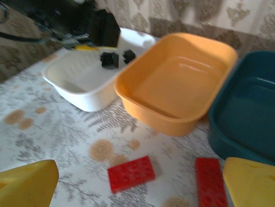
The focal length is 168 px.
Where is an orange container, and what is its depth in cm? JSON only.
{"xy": [176, 82], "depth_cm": 37.4}
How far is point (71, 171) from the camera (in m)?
0.263
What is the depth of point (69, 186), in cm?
24.7
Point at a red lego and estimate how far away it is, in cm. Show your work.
Location: (131, 173)
Edges: (109, 181), (152, 166)
Apparent size = √((152 - 109)² + (181 - 166)²) = 46 px
Real size ≈ 6.3 cm
Depth = focal length · real size / apparent size = 168 · 6.3 / 46 = 23.0 cm
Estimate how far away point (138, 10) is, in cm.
52.9
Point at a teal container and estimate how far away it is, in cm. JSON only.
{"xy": [247, 108], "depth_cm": 31.3}
